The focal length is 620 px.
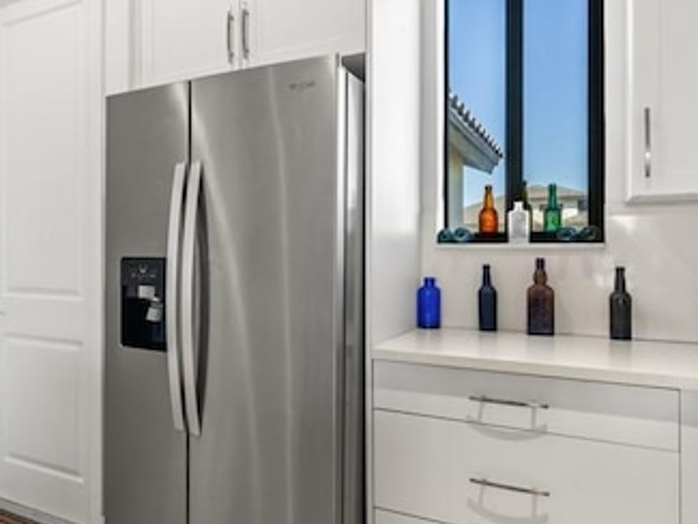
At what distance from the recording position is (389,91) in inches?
81.3

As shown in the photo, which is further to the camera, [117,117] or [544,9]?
[544,9]

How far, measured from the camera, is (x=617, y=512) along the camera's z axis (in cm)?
167

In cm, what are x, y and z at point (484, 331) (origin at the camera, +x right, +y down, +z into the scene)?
(46, 25, 234)

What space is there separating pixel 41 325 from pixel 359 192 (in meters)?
1.59

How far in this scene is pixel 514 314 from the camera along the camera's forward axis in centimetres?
239

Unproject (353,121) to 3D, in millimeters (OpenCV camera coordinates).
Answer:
(1, -413, 1820)

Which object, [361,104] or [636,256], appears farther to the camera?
[636,256]

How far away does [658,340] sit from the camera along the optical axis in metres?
2.23

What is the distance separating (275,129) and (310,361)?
67 centimetres

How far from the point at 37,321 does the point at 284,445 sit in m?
1.42

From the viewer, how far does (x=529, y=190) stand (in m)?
2.49

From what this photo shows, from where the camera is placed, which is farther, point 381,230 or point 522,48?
point 522,48

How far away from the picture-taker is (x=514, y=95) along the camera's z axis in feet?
8.22

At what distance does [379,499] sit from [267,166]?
104 cm

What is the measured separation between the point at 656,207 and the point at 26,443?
264cm

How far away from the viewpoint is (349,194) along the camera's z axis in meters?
1.79

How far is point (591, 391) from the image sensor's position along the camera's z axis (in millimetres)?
1682

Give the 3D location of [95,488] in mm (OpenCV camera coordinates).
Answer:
(-1015, 904, 2336)

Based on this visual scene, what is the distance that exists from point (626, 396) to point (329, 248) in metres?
0.81

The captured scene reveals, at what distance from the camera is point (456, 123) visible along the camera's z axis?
254 centimetres
